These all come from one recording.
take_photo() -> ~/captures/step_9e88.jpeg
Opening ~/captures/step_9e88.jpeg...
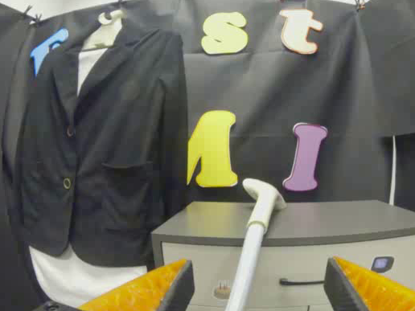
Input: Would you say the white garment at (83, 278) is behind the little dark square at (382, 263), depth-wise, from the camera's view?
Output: Yep.
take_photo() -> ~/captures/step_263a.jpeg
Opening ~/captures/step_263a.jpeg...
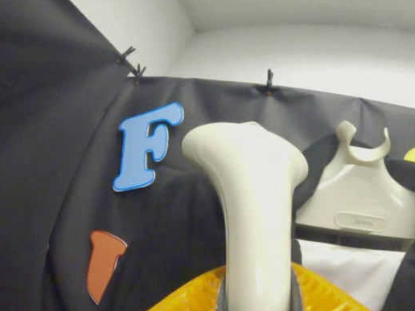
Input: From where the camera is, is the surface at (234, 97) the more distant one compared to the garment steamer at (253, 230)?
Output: Yep.
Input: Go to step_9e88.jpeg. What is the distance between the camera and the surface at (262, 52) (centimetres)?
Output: 98.8 cm.
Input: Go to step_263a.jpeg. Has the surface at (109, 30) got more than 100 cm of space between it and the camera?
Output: Yep.
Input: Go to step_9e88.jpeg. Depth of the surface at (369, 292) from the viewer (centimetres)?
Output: 8.2 cm.
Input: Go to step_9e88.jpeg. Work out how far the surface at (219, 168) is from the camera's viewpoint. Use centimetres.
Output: 97.2 cm.
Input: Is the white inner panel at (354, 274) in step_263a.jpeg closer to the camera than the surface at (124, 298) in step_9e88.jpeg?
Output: Nope.
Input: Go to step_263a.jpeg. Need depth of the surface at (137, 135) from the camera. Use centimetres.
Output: 91.3 cm.
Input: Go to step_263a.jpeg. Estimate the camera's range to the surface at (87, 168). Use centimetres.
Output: 84.1 cm.
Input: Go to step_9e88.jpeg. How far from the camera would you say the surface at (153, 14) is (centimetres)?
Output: 106.8 cm.
